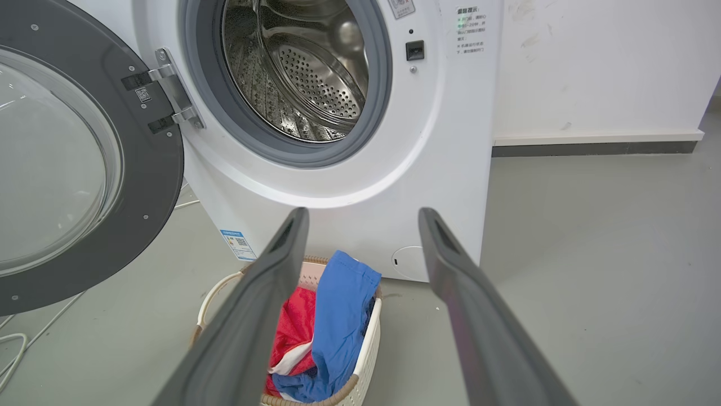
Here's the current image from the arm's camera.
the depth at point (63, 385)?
591 mm
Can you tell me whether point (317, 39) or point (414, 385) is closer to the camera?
point (414, 385)
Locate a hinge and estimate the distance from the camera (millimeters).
(169, 90), 466 mm
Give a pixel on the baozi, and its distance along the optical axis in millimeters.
no baozi in this image
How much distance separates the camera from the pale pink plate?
can't see any pale pink plate
